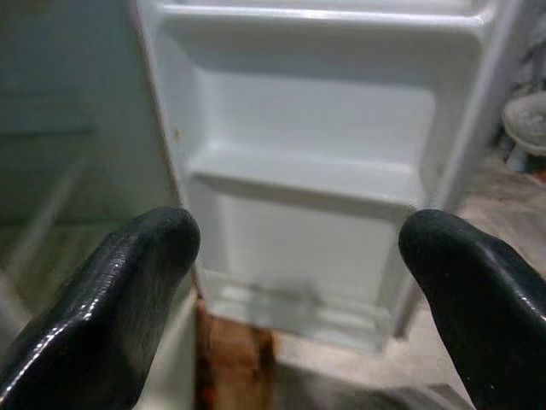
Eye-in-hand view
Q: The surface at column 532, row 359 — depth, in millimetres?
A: about 61 millimetres
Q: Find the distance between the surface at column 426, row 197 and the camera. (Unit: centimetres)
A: about 41.8 centimetres
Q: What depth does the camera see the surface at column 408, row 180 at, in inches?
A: about 17.4 inches
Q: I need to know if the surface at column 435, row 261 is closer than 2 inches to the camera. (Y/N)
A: N
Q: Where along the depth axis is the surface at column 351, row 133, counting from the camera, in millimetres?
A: about 440 millimetres
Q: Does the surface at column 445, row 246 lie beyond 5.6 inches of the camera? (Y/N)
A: N
